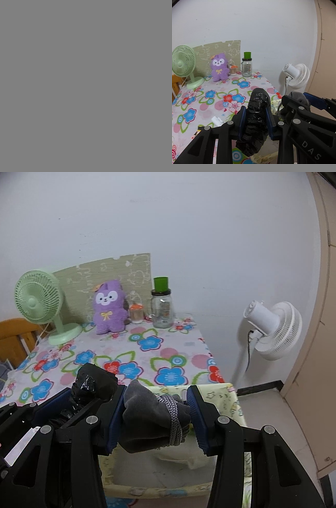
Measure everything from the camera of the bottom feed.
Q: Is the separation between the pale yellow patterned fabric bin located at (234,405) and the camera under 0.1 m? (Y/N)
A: N
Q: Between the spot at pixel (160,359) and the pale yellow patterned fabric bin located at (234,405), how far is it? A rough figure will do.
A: 0.27 m
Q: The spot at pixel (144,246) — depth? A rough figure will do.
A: 0.57 m
